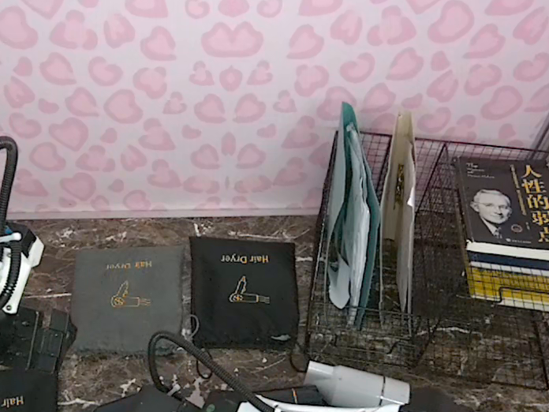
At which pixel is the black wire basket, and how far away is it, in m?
(525, 239), 0.883 m
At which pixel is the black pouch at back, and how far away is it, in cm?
(242, 291), 110.5 cm
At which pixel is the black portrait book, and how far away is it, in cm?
(512, 207), 93.3 cm
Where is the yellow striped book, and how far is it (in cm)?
(487, 273), 98.4 cm
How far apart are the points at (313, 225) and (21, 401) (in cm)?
66.7
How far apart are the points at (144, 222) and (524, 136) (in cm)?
76.5
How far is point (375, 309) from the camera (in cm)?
99.1
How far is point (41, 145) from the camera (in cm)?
113.9
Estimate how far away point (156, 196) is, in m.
1.247
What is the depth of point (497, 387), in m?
0.979
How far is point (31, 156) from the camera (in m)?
1.167
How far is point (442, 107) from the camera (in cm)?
108.5
